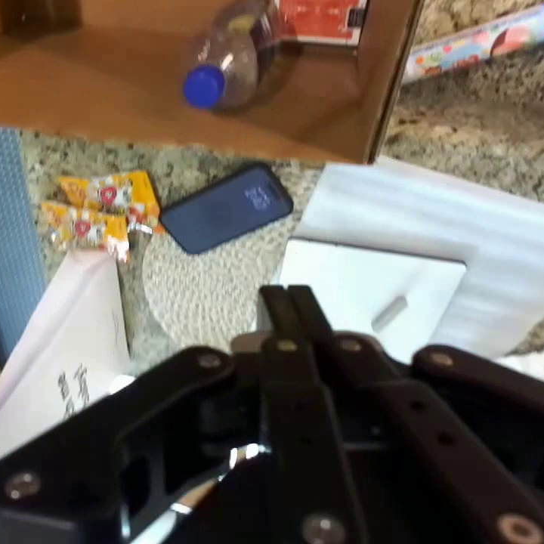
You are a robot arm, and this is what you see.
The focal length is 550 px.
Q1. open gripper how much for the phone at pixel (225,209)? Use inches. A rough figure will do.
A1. Around 3 inches

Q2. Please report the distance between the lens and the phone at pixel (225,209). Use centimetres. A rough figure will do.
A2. Around 63 centimetres

